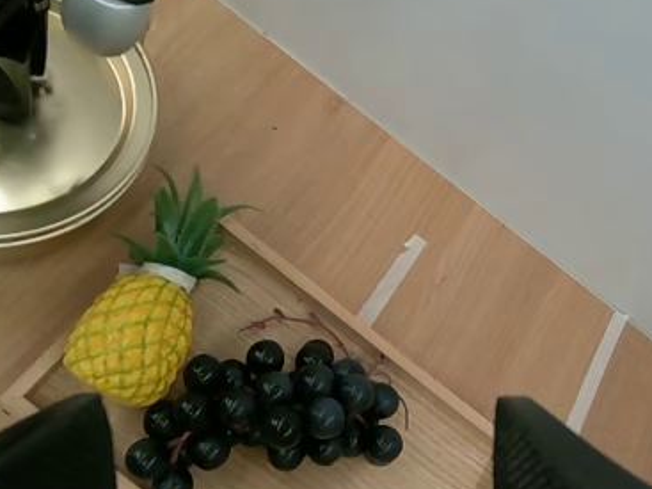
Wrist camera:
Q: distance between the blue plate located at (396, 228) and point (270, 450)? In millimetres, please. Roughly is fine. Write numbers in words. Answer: Can't see any blue plate.
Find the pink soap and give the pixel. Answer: Not visible.
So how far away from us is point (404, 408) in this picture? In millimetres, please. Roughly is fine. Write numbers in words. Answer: Four hundred thirty-four millimetres.
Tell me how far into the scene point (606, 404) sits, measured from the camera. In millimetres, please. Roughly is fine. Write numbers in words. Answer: Four hundred eighty-eight millimetres.
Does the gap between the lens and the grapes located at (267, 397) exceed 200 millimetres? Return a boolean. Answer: True
